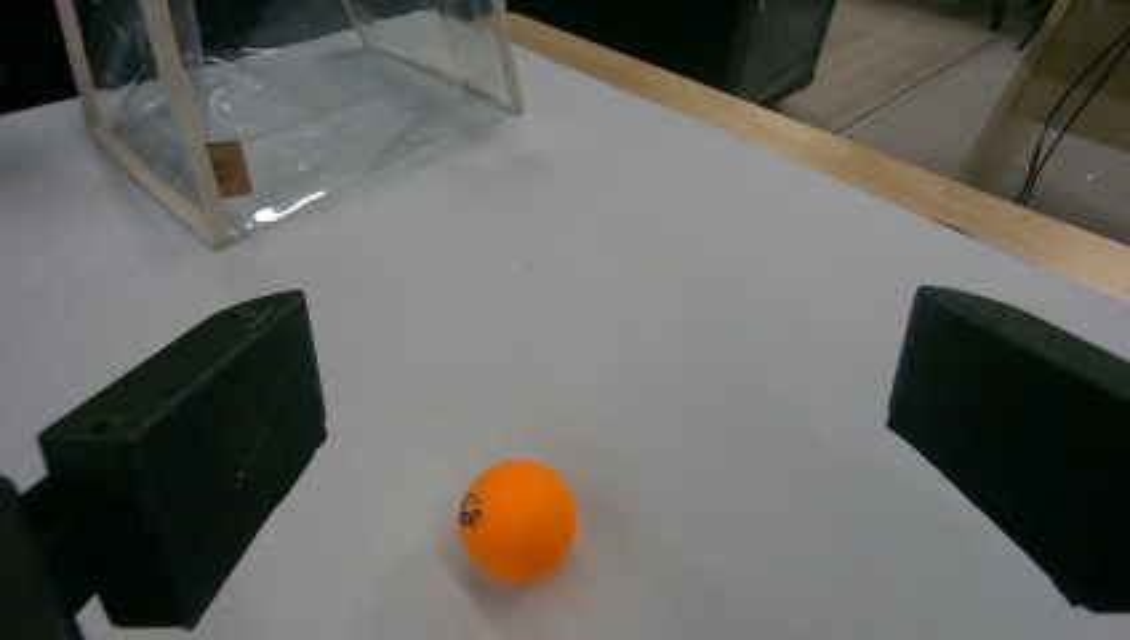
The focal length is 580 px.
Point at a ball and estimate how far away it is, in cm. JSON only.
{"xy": [518, 518], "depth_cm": 18.5}
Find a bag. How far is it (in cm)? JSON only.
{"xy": [286, 108], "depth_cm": 45.6}
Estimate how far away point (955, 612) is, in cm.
20.0
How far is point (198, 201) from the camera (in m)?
0.341
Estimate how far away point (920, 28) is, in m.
2.646
